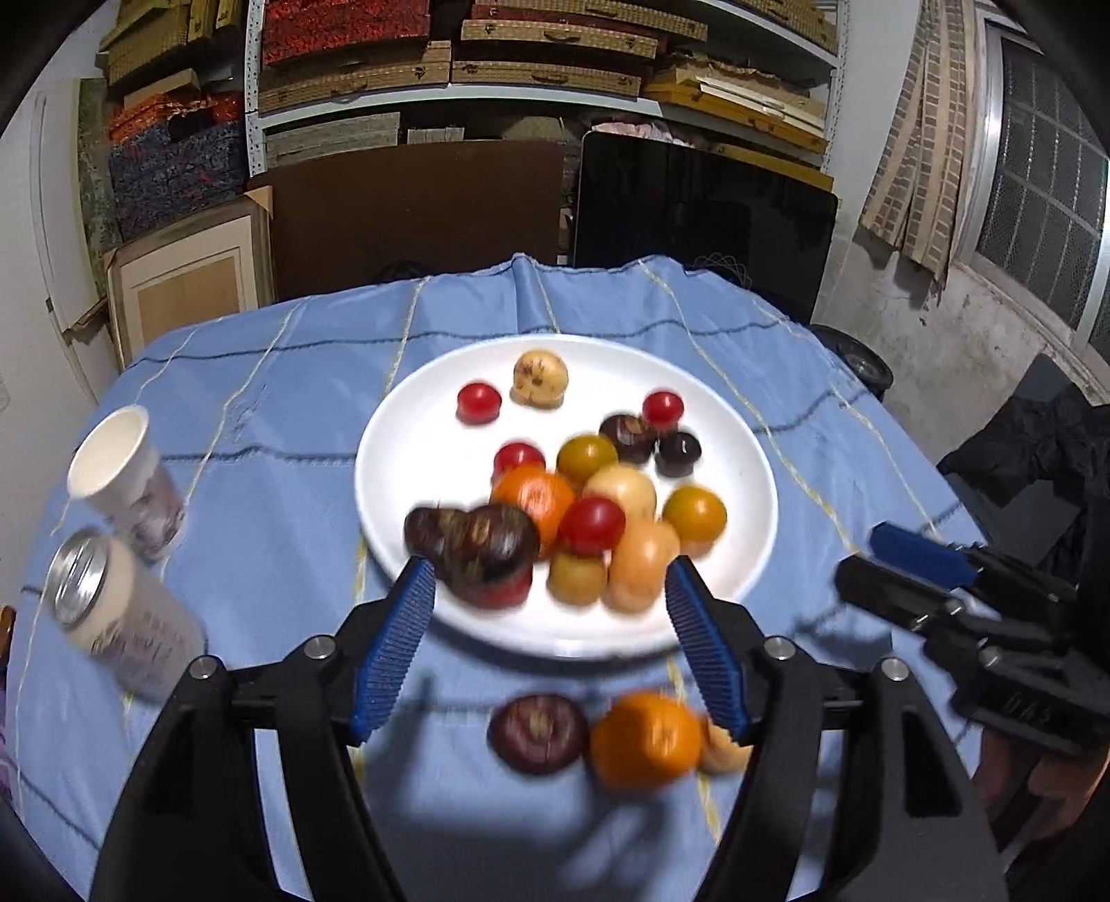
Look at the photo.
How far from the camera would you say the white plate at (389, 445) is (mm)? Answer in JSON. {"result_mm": 251}
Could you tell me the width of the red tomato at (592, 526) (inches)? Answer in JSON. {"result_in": 1.0}
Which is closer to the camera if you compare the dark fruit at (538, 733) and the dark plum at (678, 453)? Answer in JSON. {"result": "dark fruit"}
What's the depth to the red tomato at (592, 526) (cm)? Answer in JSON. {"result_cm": 18.9}
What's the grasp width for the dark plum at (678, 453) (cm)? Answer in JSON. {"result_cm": 2.8}
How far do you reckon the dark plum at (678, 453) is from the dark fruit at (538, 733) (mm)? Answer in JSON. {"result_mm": 186}
